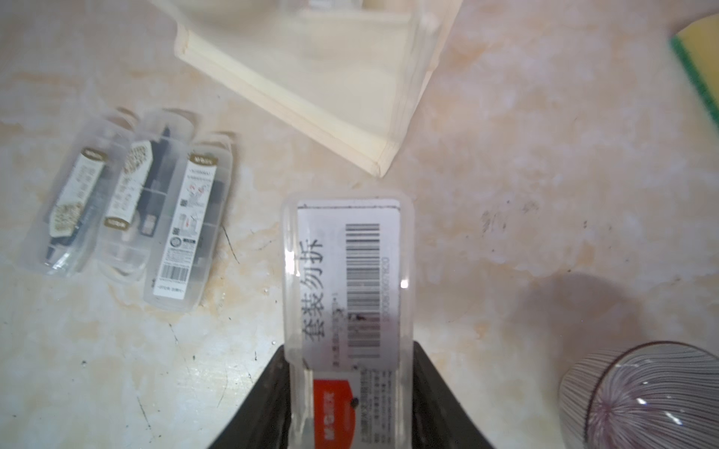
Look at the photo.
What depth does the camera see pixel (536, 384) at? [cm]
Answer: The camera is 20.5 cm from pixel (536, 384).
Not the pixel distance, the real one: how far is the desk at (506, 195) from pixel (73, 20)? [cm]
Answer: About 45.6 cm, straight-line.
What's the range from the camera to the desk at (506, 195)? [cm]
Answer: 23.0 cm.
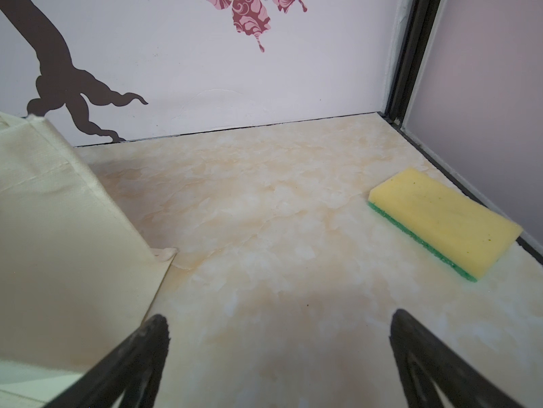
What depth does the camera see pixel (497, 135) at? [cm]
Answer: The camera is 29.2 cm from pixel (497, 135).
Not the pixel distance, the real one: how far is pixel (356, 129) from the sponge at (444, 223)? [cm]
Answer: About 22.5 cm, straight-line.
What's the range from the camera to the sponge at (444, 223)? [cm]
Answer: 21.8 cm.
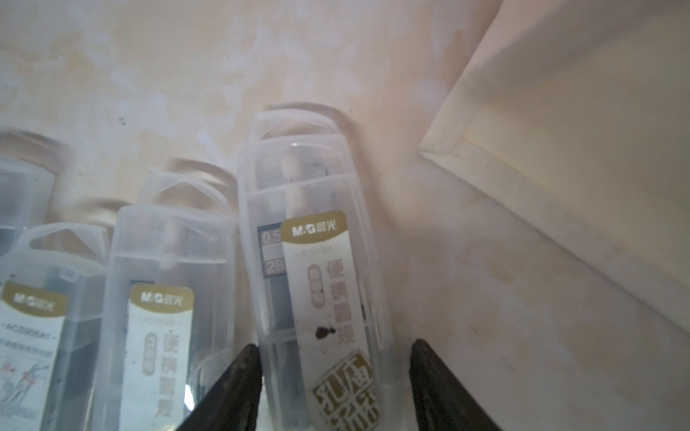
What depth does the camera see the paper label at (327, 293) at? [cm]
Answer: The camera is 8.6 cm from the paper label at (327, 293).
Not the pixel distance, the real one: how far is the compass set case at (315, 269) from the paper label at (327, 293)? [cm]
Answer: About 0.8 cm, straight-line.
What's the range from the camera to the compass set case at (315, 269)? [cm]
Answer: 8.6 cm.
